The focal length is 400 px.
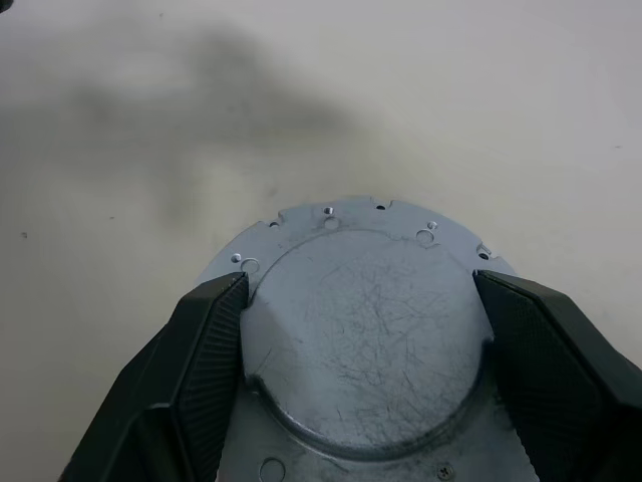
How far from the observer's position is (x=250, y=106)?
7.38 inches

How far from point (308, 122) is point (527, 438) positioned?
0.146 m

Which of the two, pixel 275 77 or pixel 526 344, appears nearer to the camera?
pixel 526 344

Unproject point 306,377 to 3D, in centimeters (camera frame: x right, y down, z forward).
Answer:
(-0.2, 2.9, 8.3)

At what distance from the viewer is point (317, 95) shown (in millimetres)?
190

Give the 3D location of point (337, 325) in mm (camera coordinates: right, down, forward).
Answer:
(5, 20, 90)

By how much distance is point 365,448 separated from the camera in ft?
0.248

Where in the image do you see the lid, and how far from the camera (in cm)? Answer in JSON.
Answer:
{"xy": [367, 331], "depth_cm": 8.9}

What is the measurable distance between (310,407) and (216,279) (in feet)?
0.116

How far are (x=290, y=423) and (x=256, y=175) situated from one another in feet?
0.349

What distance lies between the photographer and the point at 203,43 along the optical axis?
0.718 feet

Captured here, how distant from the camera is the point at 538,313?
7.1 centimetres

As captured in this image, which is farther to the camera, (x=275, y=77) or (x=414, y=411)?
(x=275, y=77)

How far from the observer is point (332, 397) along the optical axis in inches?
3.19

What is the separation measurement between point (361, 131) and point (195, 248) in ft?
0.291

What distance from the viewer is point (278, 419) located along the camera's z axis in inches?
3.21

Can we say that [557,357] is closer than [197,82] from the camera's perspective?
Yes

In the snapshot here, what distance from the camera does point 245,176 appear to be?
162 mm
